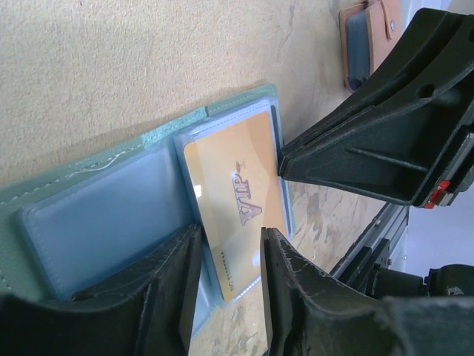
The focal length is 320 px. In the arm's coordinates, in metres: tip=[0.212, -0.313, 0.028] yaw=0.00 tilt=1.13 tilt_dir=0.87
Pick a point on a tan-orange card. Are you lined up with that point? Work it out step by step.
Tan-orange card: at (229, 157)
Going straight down, the gripper lands at: (217, 229)
Error right in the picture ~ 0.004 m
Error up in the picture ~ 0.034 m
Picture right, in the arm's axes = (cos(yaw), sin(yaw)) = (cos(0.00), sin(0.00)) = (1.000, 0.000)
Picture up, in the arm's axes = (-sin(yaw), cos(yaw)) = (0.000, 1.000)
Move = error right * picture right + error up * picture up = 0.004 * (1.000, 0.000) + 0.034 * (0.000, 1.000) = (0.004, 0.034) m
New position = tip + move = (0.212, -0.313) + (0.004, 0.034) = (0.216, -0.279) m
Distance to move = sqrt(0.004**2 + 0.034**2) = 0.034 m
Lined up (within 0.02 m)? 0.034 >= 0.02, so no
